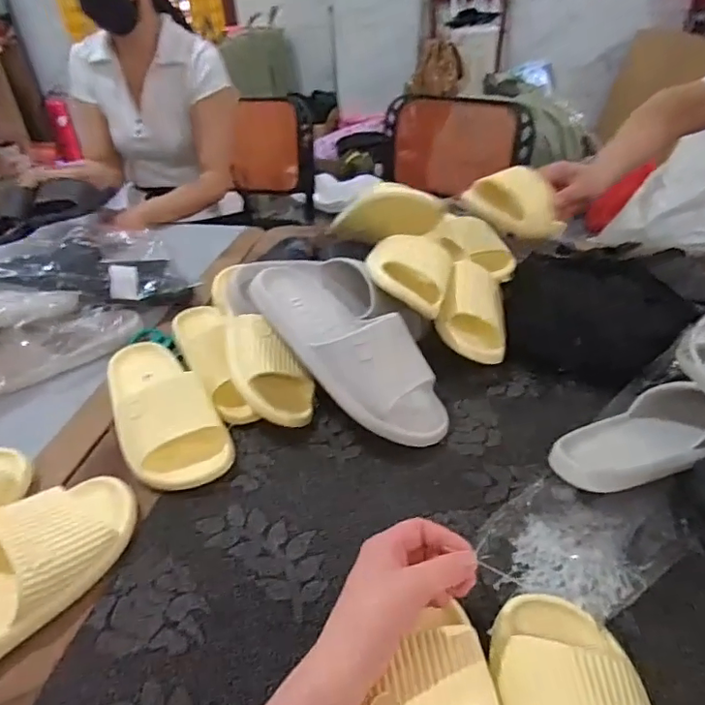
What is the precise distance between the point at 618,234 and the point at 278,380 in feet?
7.51

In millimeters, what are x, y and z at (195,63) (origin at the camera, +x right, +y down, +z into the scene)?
(-339, -622, 1186)

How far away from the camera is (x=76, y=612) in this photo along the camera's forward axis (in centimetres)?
46.9

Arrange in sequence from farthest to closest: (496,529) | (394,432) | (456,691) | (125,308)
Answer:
1. (125,308)
2. (394,432)
3. (496,529)
4. (456,691)

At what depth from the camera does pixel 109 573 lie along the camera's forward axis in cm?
49.7

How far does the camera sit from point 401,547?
40.5 centimetres

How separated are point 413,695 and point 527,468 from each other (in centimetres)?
29.7

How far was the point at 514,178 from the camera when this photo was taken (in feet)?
2.39

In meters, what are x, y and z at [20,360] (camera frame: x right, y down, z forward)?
(-0.429, 0.011, 0.712)

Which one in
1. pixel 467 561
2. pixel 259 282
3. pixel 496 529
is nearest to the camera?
pixel 467 561

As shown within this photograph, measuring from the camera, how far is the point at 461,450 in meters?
0.62

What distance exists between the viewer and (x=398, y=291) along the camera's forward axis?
66.0cm

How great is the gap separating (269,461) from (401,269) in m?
0.27

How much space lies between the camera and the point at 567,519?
504 millimetres

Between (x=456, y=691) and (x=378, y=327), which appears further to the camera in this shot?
(x=378, y=327)

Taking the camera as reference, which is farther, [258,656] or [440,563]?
[258,656]

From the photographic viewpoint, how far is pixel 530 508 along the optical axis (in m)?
0.53

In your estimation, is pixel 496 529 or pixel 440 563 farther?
pixel 496 529

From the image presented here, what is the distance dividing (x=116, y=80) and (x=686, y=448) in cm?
131.0

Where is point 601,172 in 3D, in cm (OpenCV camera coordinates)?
(35.4, -25.5, 78.1)

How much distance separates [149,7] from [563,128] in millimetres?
2023

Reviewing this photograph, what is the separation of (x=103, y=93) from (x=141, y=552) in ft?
3.73

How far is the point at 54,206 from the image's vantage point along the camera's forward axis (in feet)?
3.33
